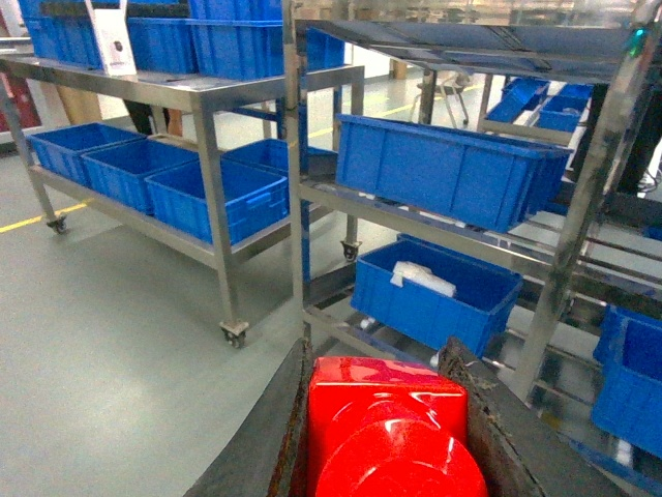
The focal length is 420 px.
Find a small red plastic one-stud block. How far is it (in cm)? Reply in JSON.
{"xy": [387, 419], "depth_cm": 7.3}
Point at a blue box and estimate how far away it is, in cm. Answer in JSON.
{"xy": [58, 149], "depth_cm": 183.6}
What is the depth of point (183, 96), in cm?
110.0
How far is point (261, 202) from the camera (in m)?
1.439
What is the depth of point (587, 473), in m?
0.063
